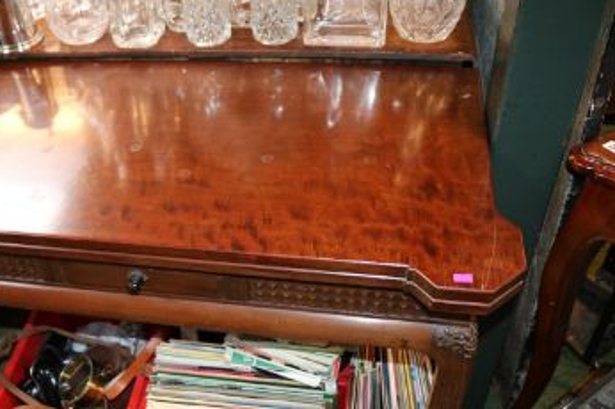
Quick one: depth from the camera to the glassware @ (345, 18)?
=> Maybe 1.747 m.
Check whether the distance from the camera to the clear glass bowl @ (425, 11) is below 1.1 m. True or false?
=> False.
